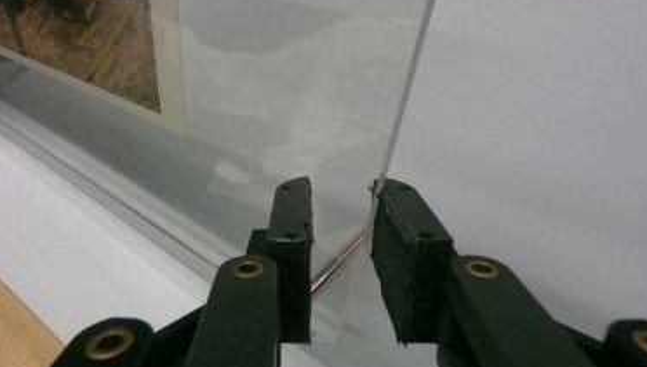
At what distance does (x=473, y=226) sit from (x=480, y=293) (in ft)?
0.442

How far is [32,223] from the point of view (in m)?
0.206

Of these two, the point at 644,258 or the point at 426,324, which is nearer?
the point at 426,324

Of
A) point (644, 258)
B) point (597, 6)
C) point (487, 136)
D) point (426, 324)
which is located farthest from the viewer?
point (597, 6)

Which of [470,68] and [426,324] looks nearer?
[426,324]

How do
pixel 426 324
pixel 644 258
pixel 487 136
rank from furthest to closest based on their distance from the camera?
pixel 487 136
pixel 644 258
pixel 426 324

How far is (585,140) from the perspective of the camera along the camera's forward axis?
19.2 centimetres

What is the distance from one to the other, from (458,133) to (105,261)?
0.641 ft

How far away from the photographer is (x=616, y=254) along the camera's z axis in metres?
0.169

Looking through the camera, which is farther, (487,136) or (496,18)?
(496,18)

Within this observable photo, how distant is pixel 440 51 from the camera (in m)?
0.245

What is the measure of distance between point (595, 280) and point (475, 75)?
0.413 feet

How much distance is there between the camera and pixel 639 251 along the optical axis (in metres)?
0.166

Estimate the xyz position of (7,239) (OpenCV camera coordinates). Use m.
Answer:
(-0.172, 0.030, 0.199)

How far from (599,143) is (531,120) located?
0.105 feet

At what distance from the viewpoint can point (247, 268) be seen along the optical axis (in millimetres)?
70

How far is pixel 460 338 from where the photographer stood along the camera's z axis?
6.9cm

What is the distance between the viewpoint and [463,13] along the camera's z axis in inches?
10.55

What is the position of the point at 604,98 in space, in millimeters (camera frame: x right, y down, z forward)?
(151, -46, 207)

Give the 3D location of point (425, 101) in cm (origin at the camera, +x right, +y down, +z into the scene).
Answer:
(5.8, -4.7, 22.0)

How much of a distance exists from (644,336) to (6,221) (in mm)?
274

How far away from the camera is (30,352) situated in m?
0.167

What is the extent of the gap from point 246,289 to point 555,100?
0.212m
